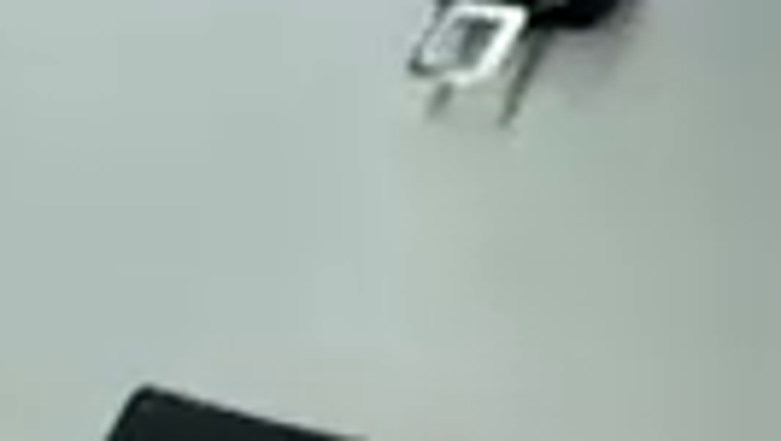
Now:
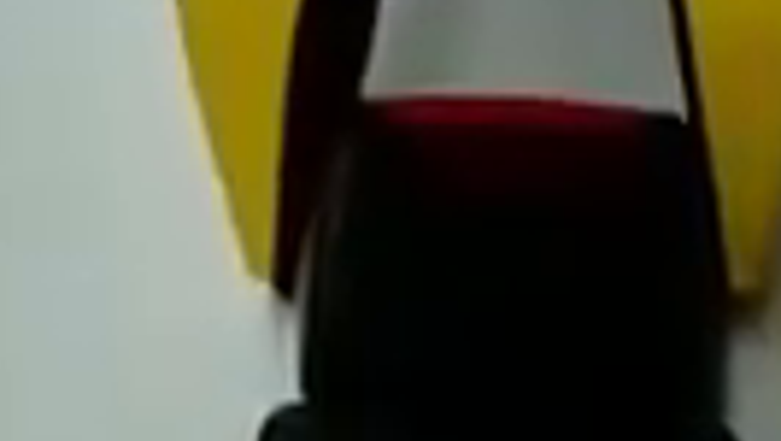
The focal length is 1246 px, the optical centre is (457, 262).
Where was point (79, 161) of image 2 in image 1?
[149, 200]
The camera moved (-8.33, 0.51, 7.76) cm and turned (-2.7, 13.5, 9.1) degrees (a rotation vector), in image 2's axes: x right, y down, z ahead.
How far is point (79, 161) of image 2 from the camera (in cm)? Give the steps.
Same point in image 1: (149, 200)
Lens distortion: too large to triangulate
Depth ≈ 19.0 cm
